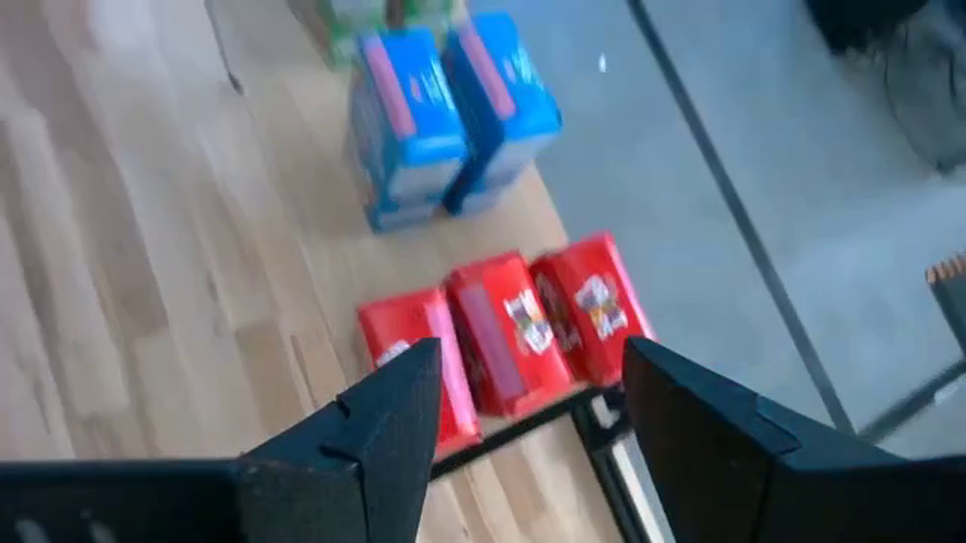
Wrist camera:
What's the straight-line gap from fingertip to the red cereal box located at <518, 370> in inches?

Approximately 4.7 inches.

